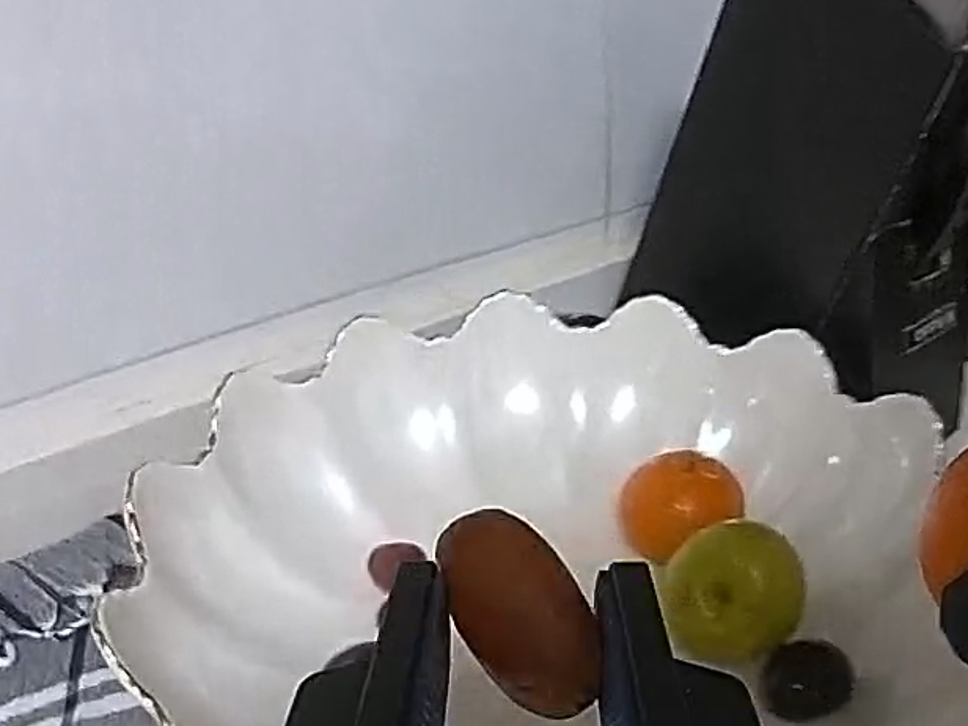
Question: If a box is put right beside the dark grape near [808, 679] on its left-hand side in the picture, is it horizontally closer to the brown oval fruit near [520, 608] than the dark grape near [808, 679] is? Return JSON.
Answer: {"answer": "yes"}

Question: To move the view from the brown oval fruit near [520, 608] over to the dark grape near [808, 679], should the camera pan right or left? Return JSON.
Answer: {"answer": "right"}

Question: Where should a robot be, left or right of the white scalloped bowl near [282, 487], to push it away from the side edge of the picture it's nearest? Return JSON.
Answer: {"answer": "left"}

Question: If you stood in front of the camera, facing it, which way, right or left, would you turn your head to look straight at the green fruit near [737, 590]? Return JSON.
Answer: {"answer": "left"}

